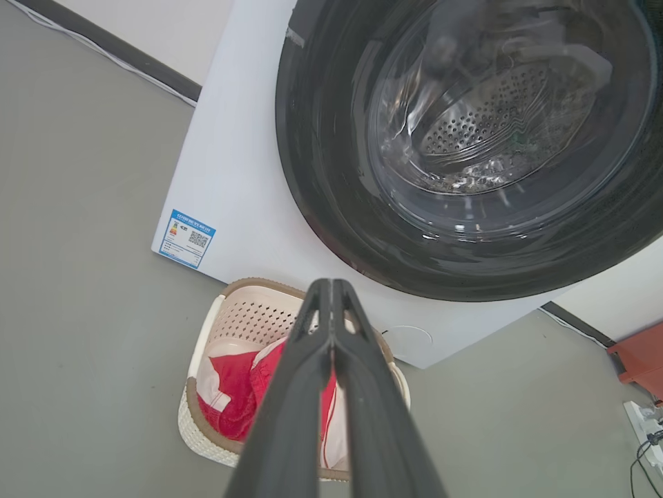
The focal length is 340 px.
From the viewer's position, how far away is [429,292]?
1.778ft

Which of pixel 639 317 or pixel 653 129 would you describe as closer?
pixel 653 129

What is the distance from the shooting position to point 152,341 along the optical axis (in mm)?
514

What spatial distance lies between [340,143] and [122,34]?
38.04 inches

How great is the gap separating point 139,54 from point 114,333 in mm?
888

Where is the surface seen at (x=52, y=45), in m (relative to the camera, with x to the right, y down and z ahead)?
(-0.715, -0.521, 0.854)

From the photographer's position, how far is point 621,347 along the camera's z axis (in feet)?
5.317

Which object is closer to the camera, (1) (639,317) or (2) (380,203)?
(2) (380,203)

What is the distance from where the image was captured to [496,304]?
59.7cm

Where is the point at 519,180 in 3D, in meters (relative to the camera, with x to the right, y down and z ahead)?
(0.267, -0.098, 0.475)

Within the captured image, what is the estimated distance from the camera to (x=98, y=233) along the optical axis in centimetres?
58.4

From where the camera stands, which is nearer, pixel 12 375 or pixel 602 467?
pixel 12 375

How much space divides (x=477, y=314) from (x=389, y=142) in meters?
0.372

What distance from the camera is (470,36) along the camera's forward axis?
14.42 inches

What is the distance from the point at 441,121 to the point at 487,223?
0.168m

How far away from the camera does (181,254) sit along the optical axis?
580mm

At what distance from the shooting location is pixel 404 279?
1.731 feet
